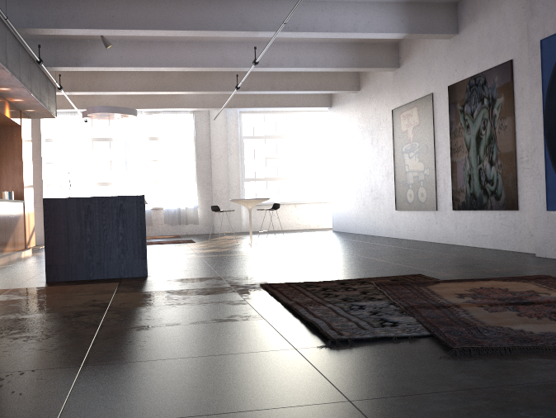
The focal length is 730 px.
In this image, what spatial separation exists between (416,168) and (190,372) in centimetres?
1104

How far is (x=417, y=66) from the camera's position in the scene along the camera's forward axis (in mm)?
13693

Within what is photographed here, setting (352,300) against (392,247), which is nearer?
(352,300)

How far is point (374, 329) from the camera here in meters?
4.30

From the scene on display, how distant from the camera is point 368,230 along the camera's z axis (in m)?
17.3

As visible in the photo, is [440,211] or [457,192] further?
[440,211]

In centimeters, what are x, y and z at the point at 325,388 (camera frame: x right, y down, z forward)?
(20, 75, 306)

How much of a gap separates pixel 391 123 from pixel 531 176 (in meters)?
5.90

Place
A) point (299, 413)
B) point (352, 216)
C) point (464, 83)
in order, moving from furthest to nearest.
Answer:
1. point (352, 216)
2. point (464, 83)
3. point (299, 413)

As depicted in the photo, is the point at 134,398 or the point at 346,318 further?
the point at 346,318

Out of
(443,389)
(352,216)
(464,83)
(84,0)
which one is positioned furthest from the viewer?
(352,216)

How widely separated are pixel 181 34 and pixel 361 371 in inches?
350

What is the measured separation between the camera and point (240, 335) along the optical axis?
4417 mm

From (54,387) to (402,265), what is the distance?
19.5ft

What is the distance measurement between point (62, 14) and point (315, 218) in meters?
13.6

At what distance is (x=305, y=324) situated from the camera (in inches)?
186

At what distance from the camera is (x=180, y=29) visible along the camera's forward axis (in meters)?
11.1

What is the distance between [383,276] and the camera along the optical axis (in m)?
7.55

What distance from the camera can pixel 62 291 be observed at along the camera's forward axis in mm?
7439

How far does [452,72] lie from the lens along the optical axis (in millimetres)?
12123

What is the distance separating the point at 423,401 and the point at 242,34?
9.36 metres

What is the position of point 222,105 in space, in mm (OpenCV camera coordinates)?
(-1505, -2805, 19855)

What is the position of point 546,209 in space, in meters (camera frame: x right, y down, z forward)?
(3.32, 0.01, 8.88)
